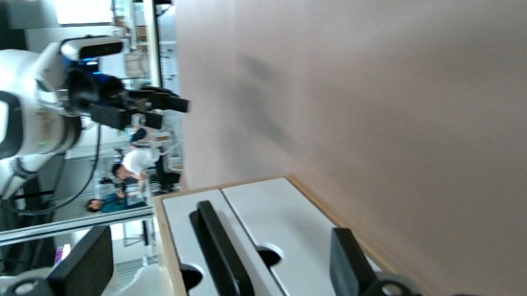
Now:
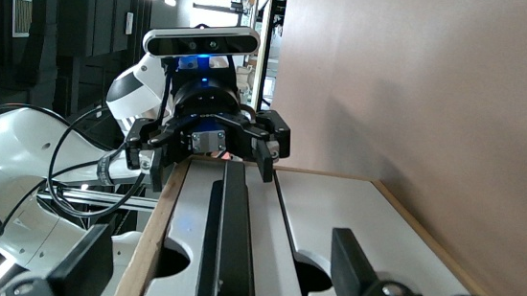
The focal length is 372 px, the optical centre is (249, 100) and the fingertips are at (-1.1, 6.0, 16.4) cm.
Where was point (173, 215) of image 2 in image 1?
[176, 247]
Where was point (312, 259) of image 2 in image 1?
[266, 246]
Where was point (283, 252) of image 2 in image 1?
[249, 248]
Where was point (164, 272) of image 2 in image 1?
[189, 285]
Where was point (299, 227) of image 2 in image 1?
[253, 228]
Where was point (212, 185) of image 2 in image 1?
[189, 217]
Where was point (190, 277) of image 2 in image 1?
[209, 283]
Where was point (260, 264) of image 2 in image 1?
[244, 262]
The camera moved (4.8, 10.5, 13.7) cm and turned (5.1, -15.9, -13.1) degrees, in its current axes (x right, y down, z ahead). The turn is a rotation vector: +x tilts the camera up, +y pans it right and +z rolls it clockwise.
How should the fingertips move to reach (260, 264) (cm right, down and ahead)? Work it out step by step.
Same point in image 1: (244, 262)
Lens distortion: small
With the camera's turn undone = (244, 262) rotated by (-5.1, 15.9, 13.1) degrees = (307, 313)
Shift in y = 313 - 264 = 49 px
Pixels from centre = 313 - 100 = 213 px
Depth = (focal length * move down - pixels from centre * move ahead) / shift = (372 * 10.5 - 213 * 13.7) / 49 = (3906 - 2918.1) / 49 = 987.9 / 49 = 20.2 cm
Right of the camera = (x - centre x) * depth / focal length = (260 - 249) * 20.2 / 372 = 0.6 cm
Down from the camera = (y - centre y) * depth / focal length = (264 - 100) * 20.2 / 372 = 8.9 cm
Offset = (right, down, depth) - fingertips = (0.6, 8.9, 20.2) - (-1.1, 6.0, 16.4) = (1.7, 2.9, 3.8) cm
Between the fingers? no
